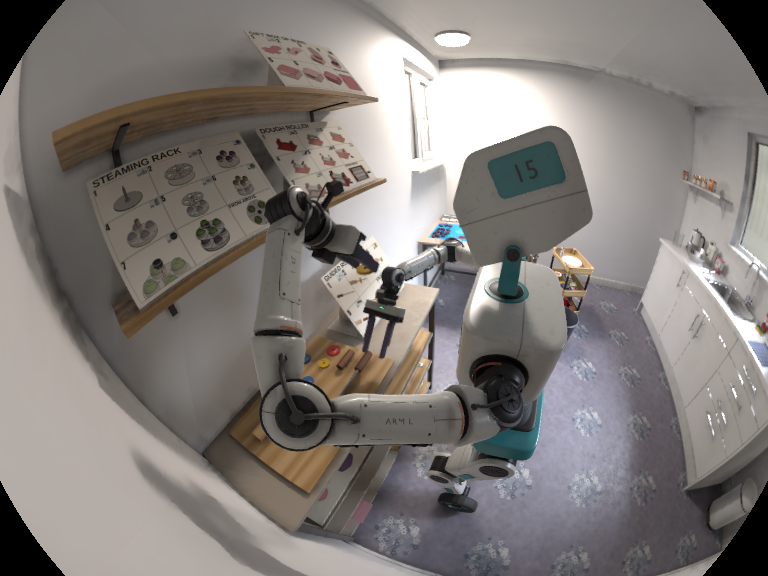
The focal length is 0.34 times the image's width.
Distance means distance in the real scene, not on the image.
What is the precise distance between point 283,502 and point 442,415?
560mm

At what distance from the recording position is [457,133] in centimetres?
242.5

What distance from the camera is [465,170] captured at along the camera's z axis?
399mm

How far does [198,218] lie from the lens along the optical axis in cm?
42.4

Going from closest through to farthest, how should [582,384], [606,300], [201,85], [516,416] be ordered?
[516,416]
[201,85]
[582,384]
[606,300]

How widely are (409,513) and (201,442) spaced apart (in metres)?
1.090

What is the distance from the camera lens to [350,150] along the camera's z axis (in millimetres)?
887

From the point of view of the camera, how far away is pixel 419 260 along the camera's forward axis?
2.897ft

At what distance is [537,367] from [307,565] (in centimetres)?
55.0

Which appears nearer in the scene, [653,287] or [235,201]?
[235,201]

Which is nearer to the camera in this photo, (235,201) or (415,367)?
(235,201)

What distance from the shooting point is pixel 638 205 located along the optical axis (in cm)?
178.1

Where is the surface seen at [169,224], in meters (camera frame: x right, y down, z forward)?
(-0.418, -0.124, 0.372)

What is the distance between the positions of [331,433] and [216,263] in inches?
14.91

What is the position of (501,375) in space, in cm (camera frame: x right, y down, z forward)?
(19.9, 14.9, 39.2)

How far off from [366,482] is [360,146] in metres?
1.606

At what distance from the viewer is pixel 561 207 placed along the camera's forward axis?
34.8cm

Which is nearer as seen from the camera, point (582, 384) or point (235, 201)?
point (235, 201)

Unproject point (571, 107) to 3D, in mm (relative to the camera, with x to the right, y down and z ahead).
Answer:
(1908, -1837, 1682)

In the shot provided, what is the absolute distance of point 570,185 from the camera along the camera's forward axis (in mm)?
322

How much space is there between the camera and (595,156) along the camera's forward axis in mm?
1823

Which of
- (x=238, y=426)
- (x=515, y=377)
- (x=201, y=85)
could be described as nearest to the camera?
(x=515, y=377)

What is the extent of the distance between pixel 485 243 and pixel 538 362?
0.777ft
